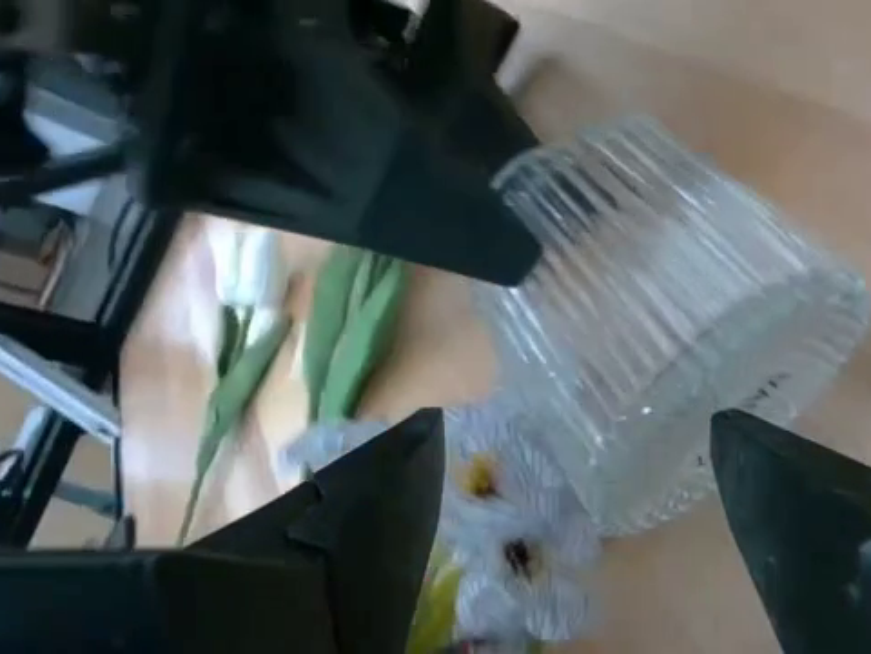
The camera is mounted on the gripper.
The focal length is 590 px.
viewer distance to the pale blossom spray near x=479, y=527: 129 millimetres
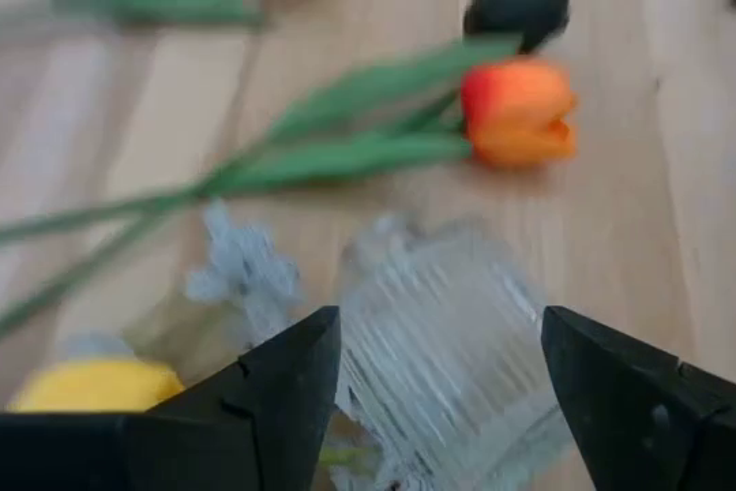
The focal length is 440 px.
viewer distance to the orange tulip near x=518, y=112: 164 millimetres
